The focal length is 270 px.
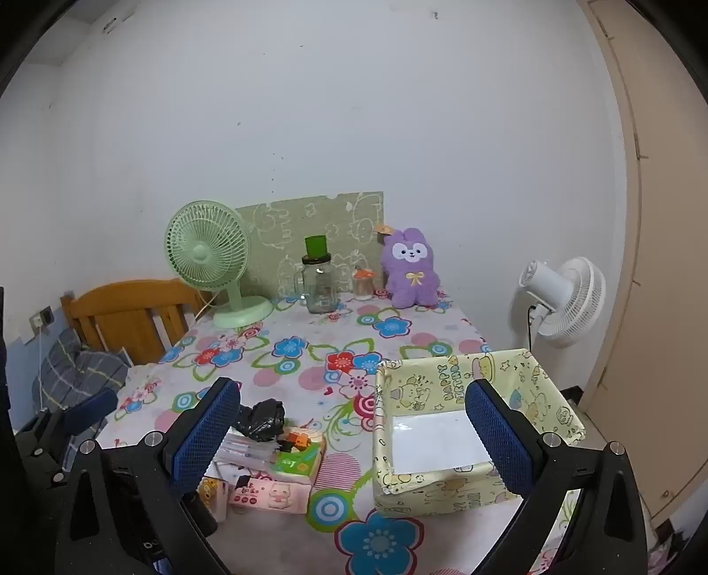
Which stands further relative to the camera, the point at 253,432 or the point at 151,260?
the point at 151,260

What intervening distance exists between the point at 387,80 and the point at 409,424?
812mm

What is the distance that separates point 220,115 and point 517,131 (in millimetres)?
902

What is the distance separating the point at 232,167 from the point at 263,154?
0.10 metres

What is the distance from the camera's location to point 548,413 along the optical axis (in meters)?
0.22

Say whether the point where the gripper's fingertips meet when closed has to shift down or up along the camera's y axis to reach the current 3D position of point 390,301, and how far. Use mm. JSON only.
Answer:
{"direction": "up", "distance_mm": 41}

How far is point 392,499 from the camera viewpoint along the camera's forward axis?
17.5 cm

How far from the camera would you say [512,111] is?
58.1 cm

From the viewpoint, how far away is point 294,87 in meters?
0.57

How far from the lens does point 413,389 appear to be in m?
0.31

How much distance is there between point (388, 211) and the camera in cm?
72.1

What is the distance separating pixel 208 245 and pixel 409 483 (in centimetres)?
55.9

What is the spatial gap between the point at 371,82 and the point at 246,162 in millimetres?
421

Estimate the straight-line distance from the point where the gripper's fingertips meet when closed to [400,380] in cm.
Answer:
19.5

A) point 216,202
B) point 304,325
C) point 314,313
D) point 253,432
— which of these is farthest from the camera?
point 314,313

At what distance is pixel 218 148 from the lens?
2.069 ft

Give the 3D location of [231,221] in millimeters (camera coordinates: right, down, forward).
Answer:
(-256, -173, 522)

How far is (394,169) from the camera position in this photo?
0.68 metres

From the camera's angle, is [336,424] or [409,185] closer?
[336,424]

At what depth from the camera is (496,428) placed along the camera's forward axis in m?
0.08

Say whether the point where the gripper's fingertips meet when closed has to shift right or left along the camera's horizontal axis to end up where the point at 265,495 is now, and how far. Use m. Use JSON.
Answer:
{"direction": "left", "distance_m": 0.095}

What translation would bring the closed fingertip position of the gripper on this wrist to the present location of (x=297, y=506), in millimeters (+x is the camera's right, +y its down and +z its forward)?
(-58, 176, 95)

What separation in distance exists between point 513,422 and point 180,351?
0.66m

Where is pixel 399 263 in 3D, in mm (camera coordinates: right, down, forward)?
(118, -98, 666)

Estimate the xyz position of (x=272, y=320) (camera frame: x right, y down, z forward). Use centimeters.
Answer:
(-19.9, 4.3, 66.4)

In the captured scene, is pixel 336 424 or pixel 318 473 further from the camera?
pixel 336 424

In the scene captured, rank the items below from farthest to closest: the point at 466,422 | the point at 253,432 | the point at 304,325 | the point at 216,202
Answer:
1. the point at 304,325
2. the point at 216,202
3. the point at 466,422
4. the point at 253,432
